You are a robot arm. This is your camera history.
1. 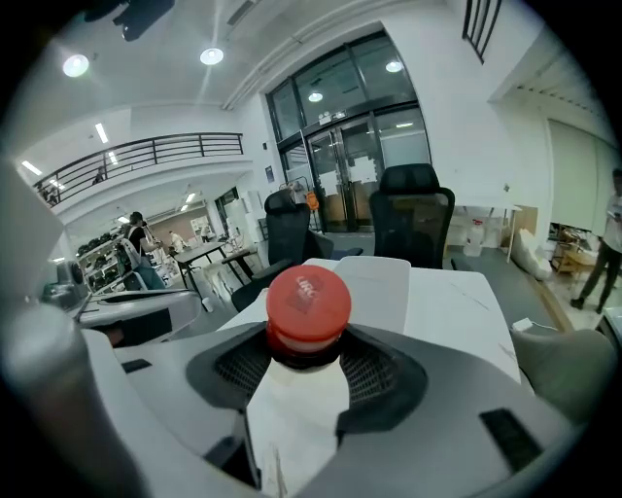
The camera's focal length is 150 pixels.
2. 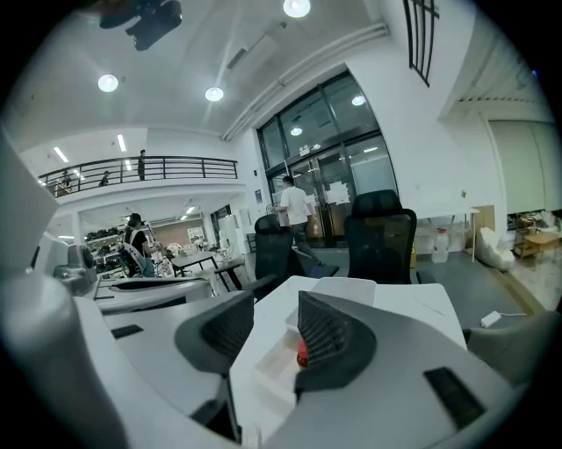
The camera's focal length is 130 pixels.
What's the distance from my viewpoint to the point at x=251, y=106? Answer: 321 cm
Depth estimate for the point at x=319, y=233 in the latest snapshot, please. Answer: 354 cm
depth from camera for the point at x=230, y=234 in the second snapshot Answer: 517 cm
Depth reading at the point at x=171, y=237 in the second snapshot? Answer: 469 cm
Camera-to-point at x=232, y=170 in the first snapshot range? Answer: 352 cm
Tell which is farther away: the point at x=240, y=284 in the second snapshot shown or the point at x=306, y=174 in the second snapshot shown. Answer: the point at x=306, y=174 in the second snapshot shown
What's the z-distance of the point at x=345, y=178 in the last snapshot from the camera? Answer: 287 cm
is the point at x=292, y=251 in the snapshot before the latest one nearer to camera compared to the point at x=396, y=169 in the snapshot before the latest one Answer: nope
